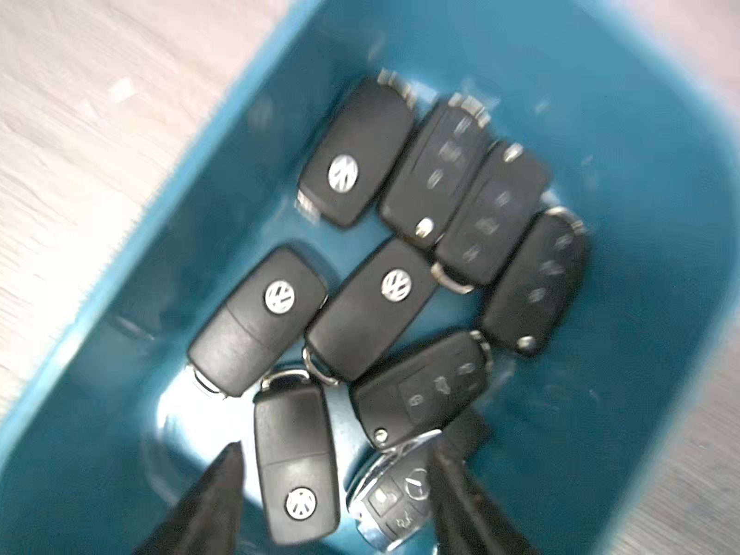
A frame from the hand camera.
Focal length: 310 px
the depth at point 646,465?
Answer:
4.0 in
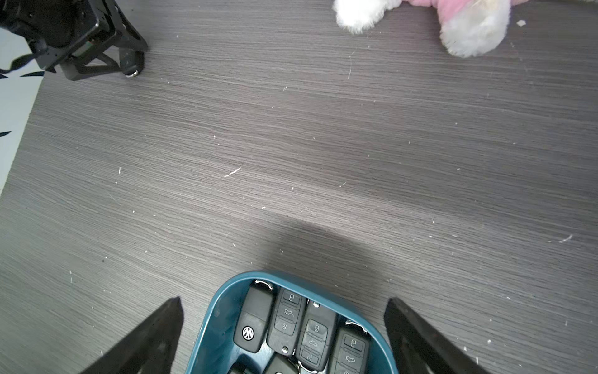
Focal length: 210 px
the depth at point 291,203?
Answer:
10.0 in
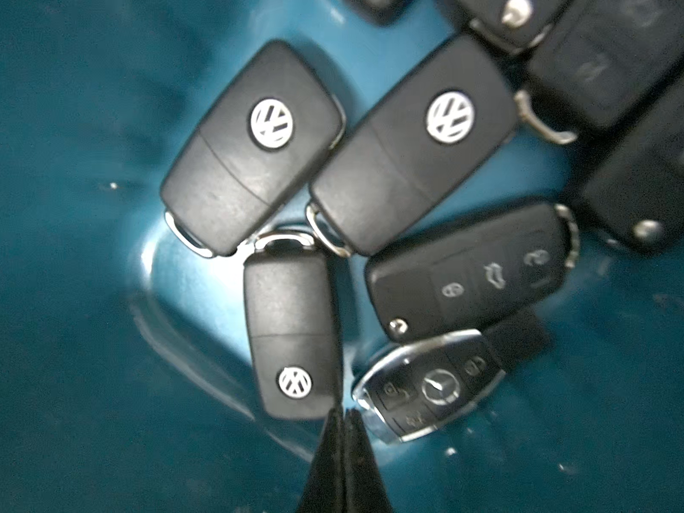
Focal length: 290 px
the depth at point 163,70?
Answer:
3.1 in
